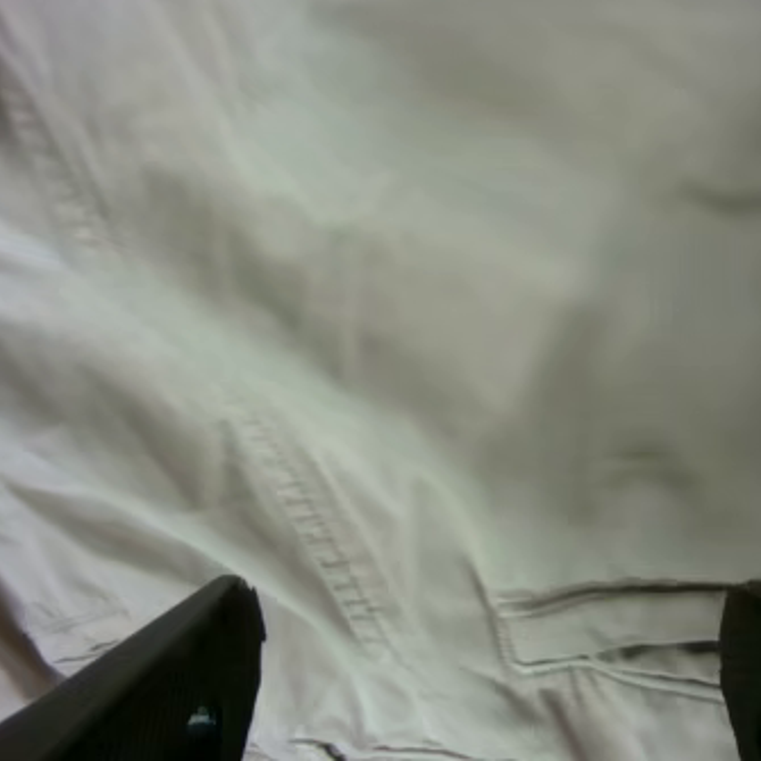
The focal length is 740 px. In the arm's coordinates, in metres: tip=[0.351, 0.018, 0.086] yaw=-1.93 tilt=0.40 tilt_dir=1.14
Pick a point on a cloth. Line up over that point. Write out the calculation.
Cloth: pixel (478, 287)
Where the gripper would land: (647, 352)
Offset right in the image ≈ -0.043 m
Offset up in the image ≈ 0.010 m
Image right, in the arm's axes = (cos(yaw), sin(yaw)) = (cos(-1.93), sin(-1.93)) = (-0.352, -0.936)
Image up, in the arm's axes = (-sin(yaw), cos(yaw)) = (0.936, -0.352)
Move = offset right · image right + offset up · image up = -0.043 · (-0.352, -0.936) + 0.010 · (0.936, -0.352) = (0.024, 0.037) m
Target = tip + move = (0.351, 0.018) + (0.024, 0.037) = (0.375, 0.055) m
Length of the move = √(0.024² + 0.037²) = 0.044 m
Lined up before the move (within 0.02 m)? 0.044 ≥ 0.02, so no
